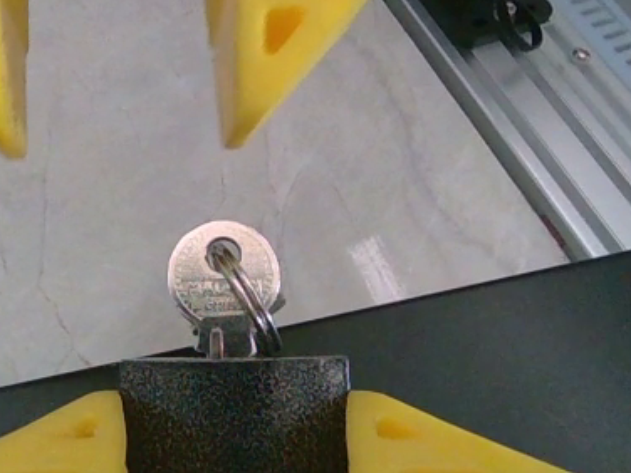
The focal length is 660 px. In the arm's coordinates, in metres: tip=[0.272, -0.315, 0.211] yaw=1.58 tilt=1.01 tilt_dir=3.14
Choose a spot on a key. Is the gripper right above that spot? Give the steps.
Key: pixel (224, 274)
Going straight down, the gripper lands at: (239, 435)
Error right in the image ≈ -0.002 m
Error up in the image ≈ 0.021 m
Image right, in the arm's axes = (cos(yaw), sin(yaw)) = (cos(1.58), sin(1.58)) = (-0.009, 1.000)
Image up, in the arm's axes = (-sin(yaw), cos(yaw)) = (-1.000, -0.009)
Move = error right × image right + error up × image up = -0.002 × (-0.009, 1.000) + 0.021 × (-1.000, -0.009) = (-0.021, -0.002) m
New position = tip + move = (0.272, -0.315) + (-0.021, -0.002) = (0.251, -0.317) m
Length of the move = √((-0.021)² + (-0.002)²) = 0.021 m
Lined up (within 0.02 m)? 0.021 ≥ 0.02, so no
